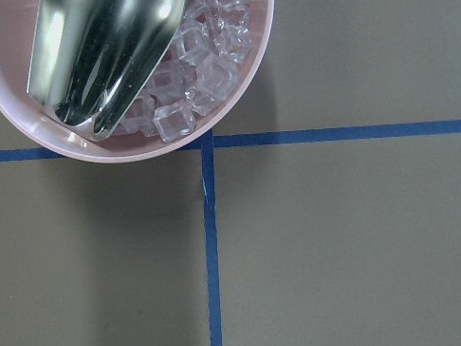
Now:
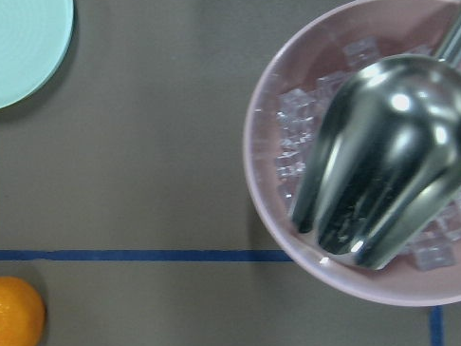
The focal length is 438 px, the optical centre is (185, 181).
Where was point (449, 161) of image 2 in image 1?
[163, 15]
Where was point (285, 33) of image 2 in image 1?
out of view
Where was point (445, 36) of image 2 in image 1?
out of view
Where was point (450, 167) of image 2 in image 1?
[164, 22]
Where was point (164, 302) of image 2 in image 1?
out of view
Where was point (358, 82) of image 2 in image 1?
out of view
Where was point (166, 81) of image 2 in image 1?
out of view
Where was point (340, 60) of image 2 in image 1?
out of view
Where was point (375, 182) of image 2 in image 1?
[105, 46]
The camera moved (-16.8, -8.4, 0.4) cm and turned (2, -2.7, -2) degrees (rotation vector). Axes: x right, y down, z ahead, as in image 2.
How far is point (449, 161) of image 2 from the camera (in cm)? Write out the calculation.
Match in image 1: (163, 15)
Lens distortion: small
With the camera's turn undone = (163, 15) rotated by (-2, 2.7, 2) degrees = (189, 32)
Disparity in x = 189 - 449 = -260 px
Pixels from centre = 189 - 185 = 4 px
Depth = (focal length × move right - pixels from centre × move ahead) / disparity = (438 × (-16.8) - 4 × 0.4) / (-260) = (-7358.4 - 1.6) / (-260) = -7360 / (-260) = 28.3 cm
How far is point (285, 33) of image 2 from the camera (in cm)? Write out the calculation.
Match in image 1: out of view, so can't triangulate
Depth by eye ≈ 39.5 cm
